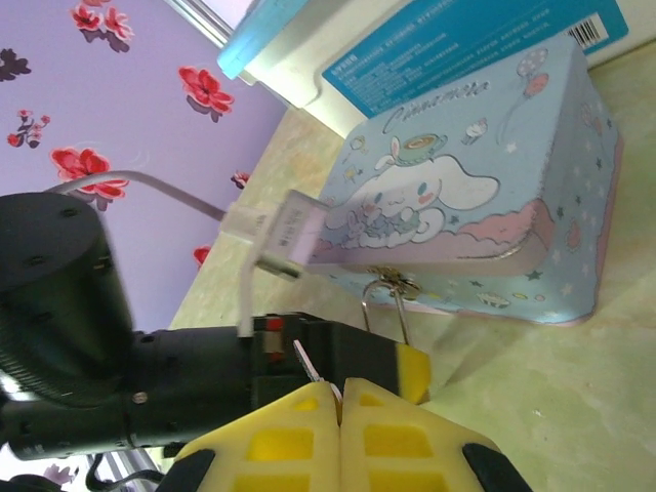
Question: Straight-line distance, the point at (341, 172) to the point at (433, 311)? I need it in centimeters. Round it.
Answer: 12 centimetres.

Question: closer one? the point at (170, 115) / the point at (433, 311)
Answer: The point at (433, 311).

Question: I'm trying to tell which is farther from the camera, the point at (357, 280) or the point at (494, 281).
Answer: The point at (357, 280).

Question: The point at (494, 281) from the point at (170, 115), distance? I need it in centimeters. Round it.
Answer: 73 centimetres.

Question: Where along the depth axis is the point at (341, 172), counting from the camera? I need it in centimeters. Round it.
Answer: 30 centimetres.

